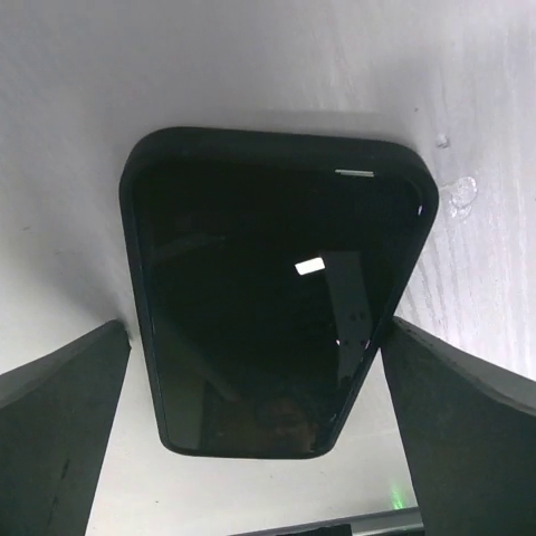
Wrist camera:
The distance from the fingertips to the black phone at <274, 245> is 4.4 centimeters.
